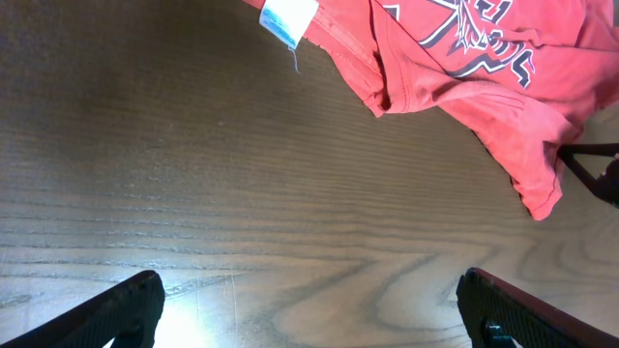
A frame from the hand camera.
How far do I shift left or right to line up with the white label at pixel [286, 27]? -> Left 1.7 centimetres.
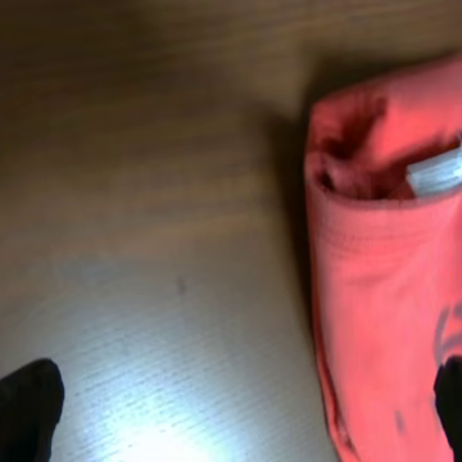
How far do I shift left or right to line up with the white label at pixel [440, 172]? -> Right 8.1 centimetres.
